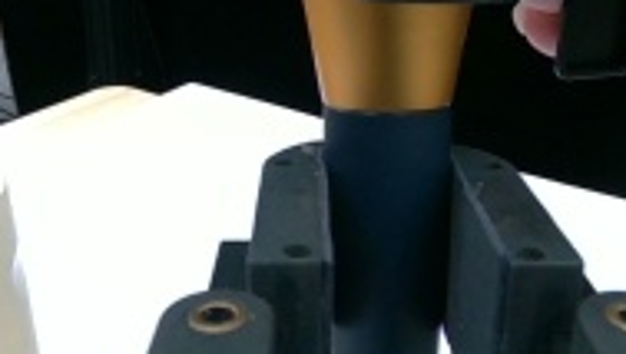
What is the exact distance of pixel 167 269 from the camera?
0.377 metres

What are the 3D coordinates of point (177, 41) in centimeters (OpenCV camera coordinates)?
(-25.6, -25.8, 135.5)

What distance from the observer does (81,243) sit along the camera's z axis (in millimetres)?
396

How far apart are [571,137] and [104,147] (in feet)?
2.346

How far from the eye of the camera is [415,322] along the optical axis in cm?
9.3

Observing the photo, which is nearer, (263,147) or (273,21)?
(263,147)

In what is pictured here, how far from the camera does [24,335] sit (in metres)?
0.241

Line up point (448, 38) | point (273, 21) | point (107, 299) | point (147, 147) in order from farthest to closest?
1. point (273, 21)
2. point (147, 147)
3. point (107, 299)
4. point (448, 38)

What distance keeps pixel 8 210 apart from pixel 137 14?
1182 millimetres

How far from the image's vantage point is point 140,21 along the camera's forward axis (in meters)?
1.346

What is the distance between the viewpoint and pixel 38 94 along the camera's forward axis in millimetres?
1387

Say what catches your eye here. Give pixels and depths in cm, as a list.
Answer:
- dark handle (385, 322): 9.3 cm

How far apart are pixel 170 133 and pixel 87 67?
3.118ft

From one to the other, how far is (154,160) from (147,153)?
10 mm

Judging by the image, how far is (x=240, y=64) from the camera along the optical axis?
129.4cm

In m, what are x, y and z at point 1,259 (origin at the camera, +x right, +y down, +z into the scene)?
(-0.096, 0.025, 0.223)

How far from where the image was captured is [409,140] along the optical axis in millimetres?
80

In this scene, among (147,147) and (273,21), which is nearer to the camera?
(147,147)
